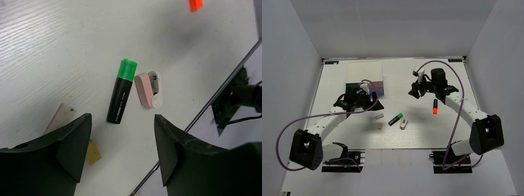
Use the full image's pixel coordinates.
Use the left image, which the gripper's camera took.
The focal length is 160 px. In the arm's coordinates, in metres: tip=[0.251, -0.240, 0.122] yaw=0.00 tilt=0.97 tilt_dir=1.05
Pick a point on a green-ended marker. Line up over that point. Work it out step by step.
Green-ended marker: at (122, 91)
Spot straight below the gripper: (82, 105)
Error right in the image ~ 0.061 m
Error up in the image ~ 0.021 m
Image right, in the arm's axes = (cos(yaw), sin(yaw)) = (cos(0.00), sin(0.00)) = (1.000, 0.000)
Image up, in the arm's axes = (-sin(yaw), cos(yaw)) = (0.000, 1.000)
Move = error right * image right + error up * image up = 0.061 * (1.000, 0.000) + 0.021 * (0.000, 1.000) = (0.061, 0.021) m
Target = tip + move = (0.251, -0.240) + (0.061, 0.021) = (0.312, -0.219) m
Length of the move = sqrt(0.061**2 + 0.021**2) = 0.065 m
Already lined up (within 0.02 m)? 0.065 >= 0.02, so no
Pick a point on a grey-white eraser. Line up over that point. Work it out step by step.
Grey-white eraser: at (59, 116)
Spot straight below the gripper: (82, 105)
Error right in the image ~ -0.034 m
Error up in the image ~ -0.012 m
Image right, in the arm's axes = (cos(yaw), sin(yaw)) = (cos(0.00), sin(0.00)) = (1.000, 0.000)
Image up, in the arm's axes = (-sin(yaw), cos(yaw)) = (0.000, 1.000)
Move = error right * image right + error up * image up = -0.034 * (1.000, 0.000) + (-0.012) * (0.000, 1.000) = (-0.034, -0.012) m
Target = tip + move = (0.251, -0.240) + (-0.034, -0.012) = (0.217, -0.252) m
Length of the move = sqrt((-0.034)**2 + (-0.012)**2) = 0.036 m
Already lined up (within 0.02 m)? 0.036 >= 0.02, so no
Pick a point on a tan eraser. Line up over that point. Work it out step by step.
Tan eraser: at (93, 151)
Spot straight below the gripper: (82, 105)
Error right in the image ~ 0.013 m
Error up in the image ~ -0.072 m
Image right, in the arm's axes = (cos(yaw), sin(yaw)) = (cos(0.00), sin(0.00)) = (1.000, 0.000)
Image up, in the arm's axes = (-sin(yaw), cos(yaw)) = (0.000, 1.000)
Move = error right * image right + error up * image up = 0.013 * (1.000, 0.000) + (-0.072) * (0.000, 1.000) = (0.013, -0.072) m
Target = tip + move = (0.251, -0.240) + (0.013, -0.072) = (0.264, -0.312) m
Length of the move = sqrt(0.013**2 + (-0.072)**2) = 0.073 m
Already lined up (within 0.02 m)? 0.073 >= 0.02, so no
